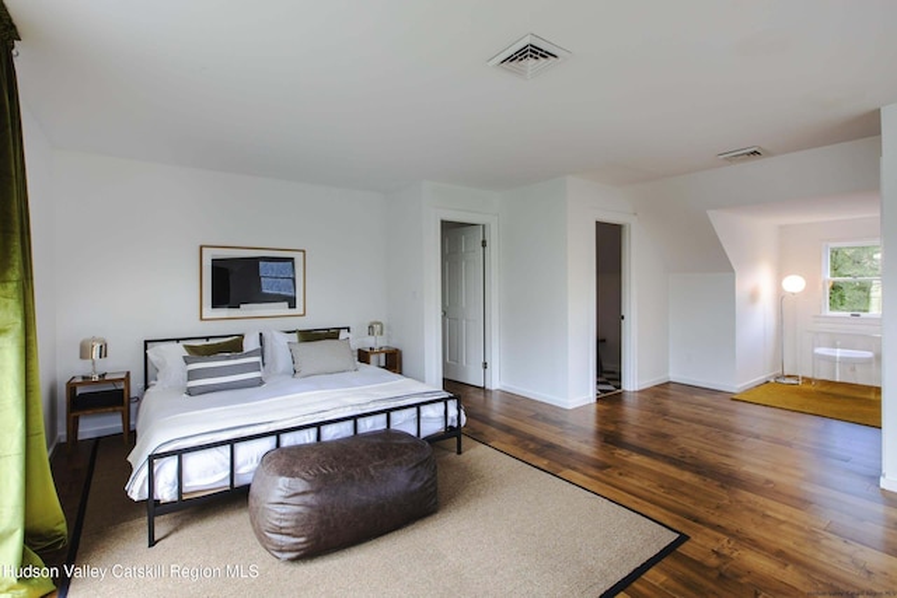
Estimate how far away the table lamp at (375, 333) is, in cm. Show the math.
Opposite edges: (375, 320), (375, 349)
True size: about 34.3 cm
Size in the image = 349 - 320 = 29 px
Focal length: about 460 px
Distance = focal length * true size / size in the image = 460 * 34.3 / 29 = 544.1 cm
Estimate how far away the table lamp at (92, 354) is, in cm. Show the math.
Opposite edges: (93, 336), (93, 380)
True size: about 35.6 cm
Size in the image = 380 - 336 = 44 px
Distance = focal length * true size / size in the image = 460 * 35.6 / 44 = 372.2 cm
